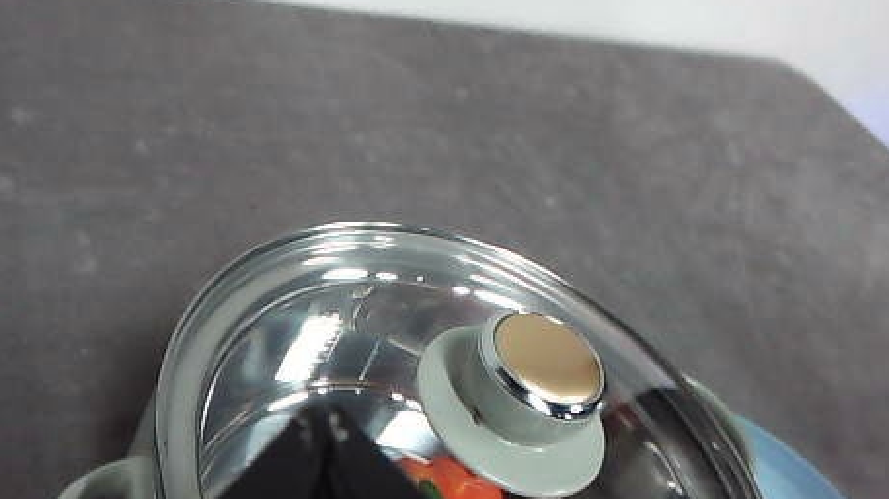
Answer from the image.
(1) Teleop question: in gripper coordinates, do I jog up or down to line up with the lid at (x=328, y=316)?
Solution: Down.
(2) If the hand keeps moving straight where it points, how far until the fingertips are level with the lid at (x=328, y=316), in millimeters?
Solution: 239 millimetres.
